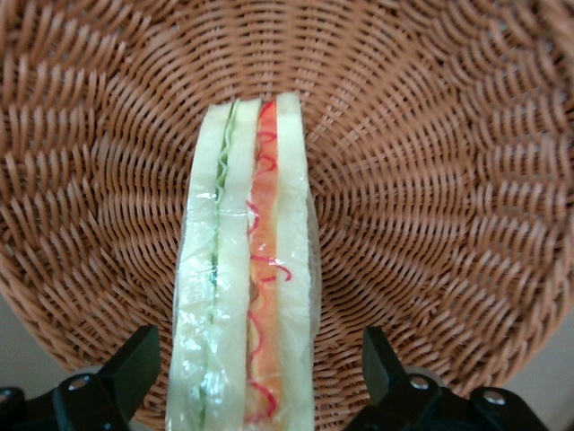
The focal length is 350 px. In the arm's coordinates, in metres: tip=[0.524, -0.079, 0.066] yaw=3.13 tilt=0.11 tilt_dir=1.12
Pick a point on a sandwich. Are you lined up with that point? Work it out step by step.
Sandwich: pixel (247, 268)
Going straight down, the gripper lands at: (263, 331)
Offset right in the image ≈ -0.002 m
Offset up in the image ≈ 0.044 m
Image right, in the arm's axes = (cos(yaw), sin(yaw)) = (cos(3.13), sin(3.13)) = (-1.000, 0.012)
Image up, in the arm's axes = (-sin(yaw), cos(yaw)) = (-0.012, -1.000)
Move = offset right × image right + offset up × image up = -0.002 × (-1.000, 0.012) + 0.044 × (-0.012, -1.000) = (0.001, -0.044) m
New position = tip + move = (0.524, -0.079) + (0.001, -0.044) = (0.525, -0.123) m
Distance to move = √(0.001² + (-0.044)²) = 0.044 m
Lined up (within 0.02 m)? 0.044 ≥ 0.02, so no
